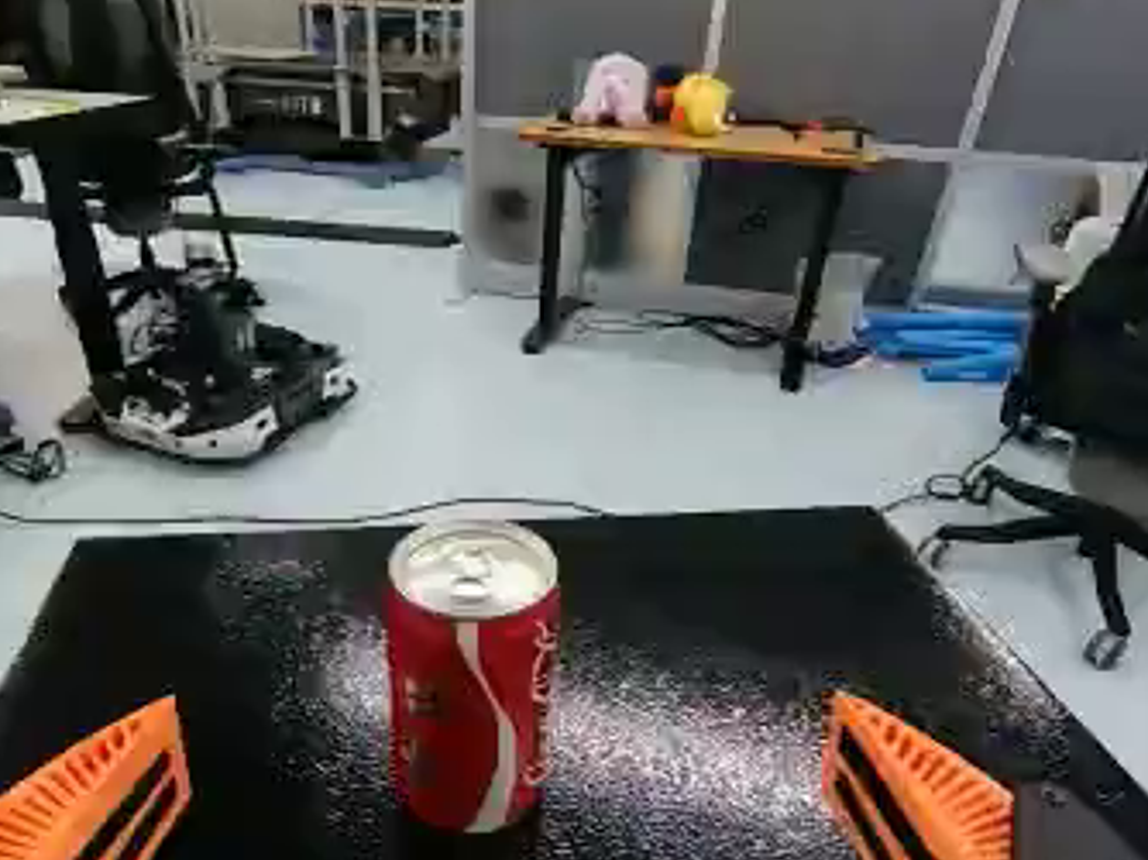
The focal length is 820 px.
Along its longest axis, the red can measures 113 millimetres.
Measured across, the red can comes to 52 millimetres.
